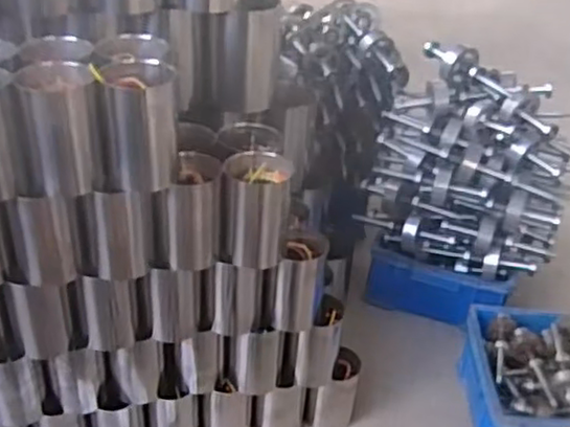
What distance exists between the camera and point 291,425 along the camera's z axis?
1.157 m

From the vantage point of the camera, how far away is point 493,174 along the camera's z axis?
1.262m

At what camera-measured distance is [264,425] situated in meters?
1.161

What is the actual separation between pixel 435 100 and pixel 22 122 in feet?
2.540

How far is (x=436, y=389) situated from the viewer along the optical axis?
128.5 centimetres

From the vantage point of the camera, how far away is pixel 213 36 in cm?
109.4

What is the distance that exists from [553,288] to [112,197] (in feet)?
3.837

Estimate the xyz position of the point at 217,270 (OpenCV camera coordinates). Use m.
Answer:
(-0.095, 0.081, 0.968)

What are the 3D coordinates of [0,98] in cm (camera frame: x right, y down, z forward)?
(-30.9, -12.2, 77.2)

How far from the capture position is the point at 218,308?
39.65 inches

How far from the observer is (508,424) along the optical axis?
3.514 feet

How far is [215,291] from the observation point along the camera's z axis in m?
0.991

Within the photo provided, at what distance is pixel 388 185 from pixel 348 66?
0.286m

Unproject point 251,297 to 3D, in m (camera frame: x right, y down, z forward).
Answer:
(-0.049, 0.123, 1.008)

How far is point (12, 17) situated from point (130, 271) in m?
0.391

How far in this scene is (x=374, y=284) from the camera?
4.845 feet

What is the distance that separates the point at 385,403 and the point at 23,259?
700mm
